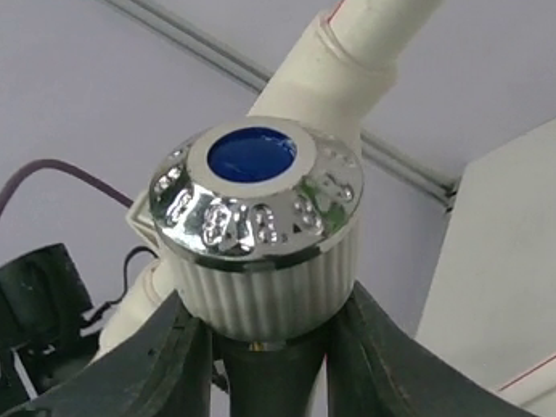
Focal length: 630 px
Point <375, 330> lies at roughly 10.6cm from the camera.
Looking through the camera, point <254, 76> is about 91.9cm away.
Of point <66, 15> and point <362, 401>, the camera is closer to point <362, 401>.
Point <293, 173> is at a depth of 10.7cm.
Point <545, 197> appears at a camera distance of 71.5cm.
